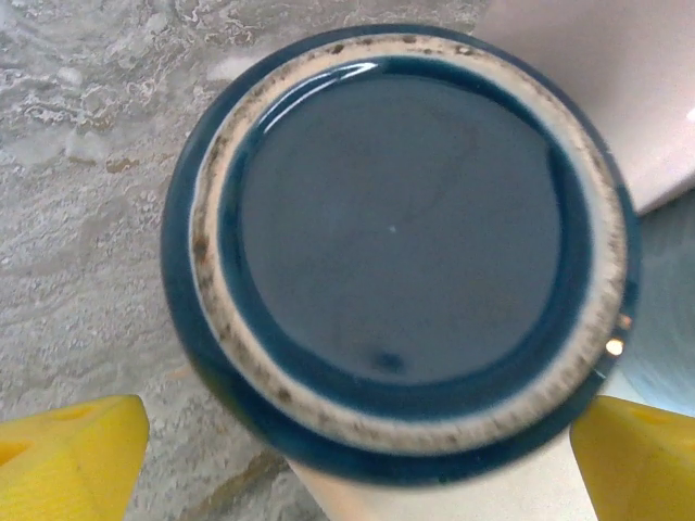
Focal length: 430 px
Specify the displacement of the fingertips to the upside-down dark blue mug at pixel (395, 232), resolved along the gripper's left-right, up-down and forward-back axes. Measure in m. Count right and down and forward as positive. [0.01, -0.05, 0.00]
